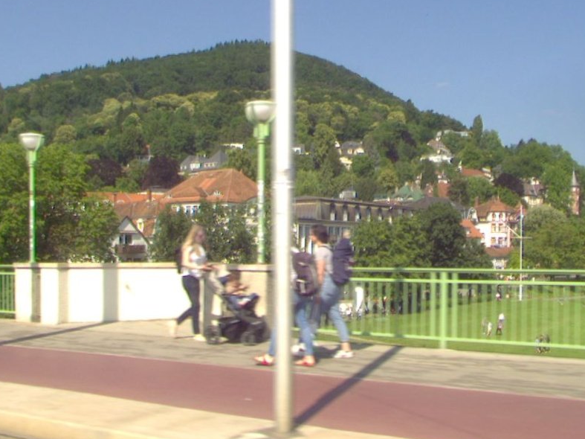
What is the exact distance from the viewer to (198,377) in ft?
25.7

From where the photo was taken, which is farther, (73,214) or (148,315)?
(73,214)

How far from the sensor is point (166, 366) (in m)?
8.56

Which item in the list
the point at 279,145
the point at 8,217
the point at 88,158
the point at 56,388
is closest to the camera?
the point at 279,145

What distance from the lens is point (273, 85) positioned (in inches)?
220

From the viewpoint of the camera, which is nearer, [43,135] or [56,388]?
[56,388]

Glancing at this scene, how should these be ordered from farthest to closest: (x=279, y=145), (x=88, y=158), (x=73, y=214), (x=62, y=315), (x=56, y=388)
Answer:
(x=88, y=158) → (x=73, y=214) → (x=62, y=315) → (x=56, y=388) → (x=279, y=145)

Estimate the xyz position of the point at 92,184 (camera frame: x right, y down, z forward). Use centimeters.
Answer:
(-1545, -259, 5605)

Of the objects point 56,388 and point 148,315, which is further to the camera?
point 148,315

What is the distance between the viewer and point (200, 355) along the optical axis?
9.41 m

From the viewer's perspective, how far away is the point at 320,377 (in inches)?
309

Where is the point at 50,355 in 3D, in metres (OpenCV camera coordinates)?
(-3.20, 1.72, 9.47)

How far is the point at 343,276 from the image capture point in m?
9.07

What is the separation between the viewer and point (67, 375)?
7.97 m

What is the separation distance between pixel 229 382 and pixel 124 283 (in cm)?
668

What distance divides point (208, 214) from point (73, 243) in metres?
18.8

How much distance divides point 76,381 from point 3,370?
130 cm

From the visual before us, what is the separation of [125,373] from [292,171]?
374 centimetres

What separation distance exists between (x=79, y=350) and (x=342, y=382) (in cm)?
421

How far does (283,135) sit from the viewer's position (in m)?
5.62

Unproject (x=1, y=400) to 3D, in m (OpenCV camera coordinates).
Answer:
(-2.77, 1.65, 6.78)

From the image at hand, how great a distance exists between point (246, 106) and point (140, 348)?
3.85 meters

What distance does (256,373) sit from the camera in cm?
803
